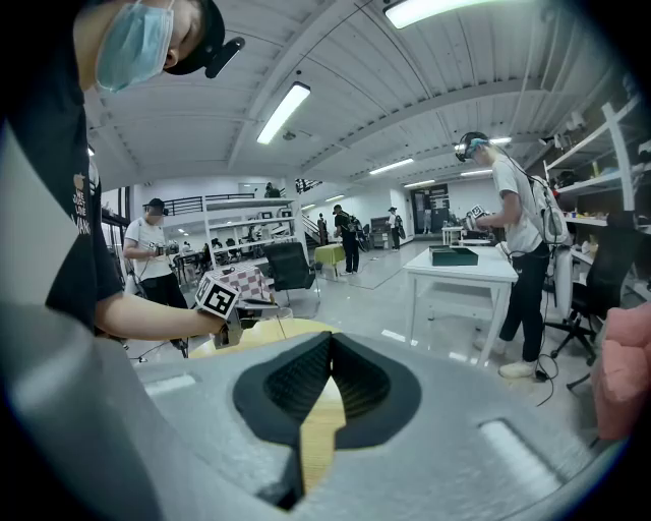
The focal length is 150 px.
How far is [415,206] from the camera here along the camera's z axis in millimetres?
5420

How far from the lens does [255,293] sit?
1.55 metres

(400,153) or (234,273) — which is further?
(400,153)

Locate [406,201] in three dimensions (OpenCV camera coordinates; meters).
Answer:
(3.175, -2.235, 5.603)

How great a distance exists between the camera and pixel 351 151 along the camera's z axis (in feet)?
11.03

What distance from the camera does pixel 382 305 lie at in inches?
77.70

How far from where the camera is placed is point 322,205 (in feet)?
18.75

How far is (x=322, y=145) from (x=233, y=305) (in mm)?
3789

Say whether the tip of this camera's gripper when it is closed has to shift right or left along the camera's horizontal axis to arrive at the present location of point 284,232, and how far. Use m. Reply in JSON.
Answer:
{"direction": "left", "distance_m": 0.976}

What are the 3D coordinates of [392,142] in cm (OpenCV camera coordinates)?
(155.8, -277.0, 304.7)

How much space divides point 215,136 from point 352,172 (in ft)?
13.98

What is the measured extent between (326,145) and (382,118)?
1.39 metres

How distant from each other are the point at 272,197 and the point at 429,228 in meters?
5.57

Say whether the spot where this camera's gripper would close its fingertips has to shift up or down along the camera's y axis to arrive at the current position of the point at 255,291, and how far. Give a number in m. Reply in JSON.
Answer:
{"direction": "down", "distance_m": 0.320}

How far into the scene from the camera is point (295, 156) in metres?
3.34

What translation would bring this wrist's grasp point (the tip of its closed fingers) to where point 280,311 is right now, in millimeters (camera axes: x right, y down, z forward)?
(-119, 92, 277)

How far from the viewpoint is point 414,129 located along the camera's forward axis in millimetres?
2447

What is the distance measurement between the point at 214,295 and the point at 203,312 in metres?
0.05

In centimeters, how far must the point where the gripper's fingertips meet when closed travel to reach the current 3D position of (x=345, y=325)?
177.7

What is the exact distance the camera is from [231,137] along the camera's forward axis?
2.04 meters

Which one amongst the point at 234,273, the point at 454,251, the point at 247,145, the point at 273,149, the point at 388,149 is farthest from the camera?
the point at 388,149

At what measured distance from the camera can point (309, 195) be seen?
5.64 metres

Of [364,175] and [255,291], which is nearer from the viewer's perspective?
[255,291]

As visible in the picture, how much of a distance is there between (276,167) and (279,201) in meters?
1.15

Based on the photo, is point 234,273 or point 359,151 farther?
point 359,151

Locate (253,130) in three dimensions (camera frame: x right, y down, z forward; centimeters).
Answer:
(-128.7, -220.2, 206.3)

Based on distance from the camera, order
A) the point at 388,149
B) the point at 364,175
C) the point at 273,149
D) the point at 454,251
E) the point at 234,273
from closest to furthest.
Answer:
the point at 454,251 → the point at 234,273 → the point at 273,149 → the point at 388,149 → the point at 364,175
